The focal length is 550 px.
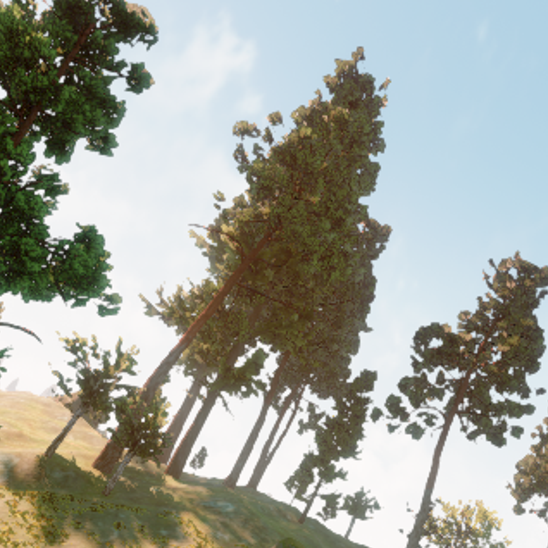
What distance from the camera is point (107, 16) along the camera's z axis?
68.1 feet

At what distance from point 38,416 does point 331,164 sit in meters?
39.4

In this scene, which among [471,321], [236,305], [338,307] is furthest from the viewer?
[236,305]

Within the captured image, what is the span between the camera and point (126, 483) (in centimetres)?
4242

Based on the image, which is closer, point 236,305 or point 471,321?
point 471,321

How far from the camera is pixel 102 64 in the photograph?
750 inches

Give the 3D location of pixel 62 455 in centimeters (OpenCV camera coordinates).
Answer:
(-1626, 1433, 4247)

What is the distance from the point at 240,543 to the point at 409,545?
16.0m

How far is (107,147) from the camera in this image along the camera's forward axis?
66.4 ft

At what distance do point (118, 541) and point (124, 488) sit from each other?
10.5 m

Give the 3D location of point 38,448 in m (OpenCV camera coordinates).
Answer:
(-18.39, 14.00, 43.25)

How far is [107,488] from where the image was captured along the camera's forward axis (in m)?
38.3

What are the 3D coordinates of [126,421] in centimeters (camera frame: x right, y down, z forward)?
(-1051, 1083, 3945)

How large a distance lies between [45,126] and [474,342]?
48.9 metres

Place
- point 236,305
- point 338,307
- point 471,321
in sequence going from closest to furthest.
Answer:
point 471,321 → point 338,307 → point 236,305

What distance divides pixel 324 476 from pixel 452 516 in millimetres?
18831

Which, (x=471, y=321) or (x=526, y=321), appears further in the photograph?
(x=471, y=321)

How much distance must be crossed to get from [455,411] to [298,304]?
792 inches

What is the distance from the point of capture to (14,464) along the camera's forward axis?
36.4m

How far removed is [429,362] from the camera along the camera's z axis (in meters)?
52.3

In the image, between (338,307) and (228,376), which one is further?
(338,307)

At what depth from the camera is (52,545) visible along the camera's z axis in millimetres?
28822

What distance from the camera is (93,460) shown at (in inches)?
1772
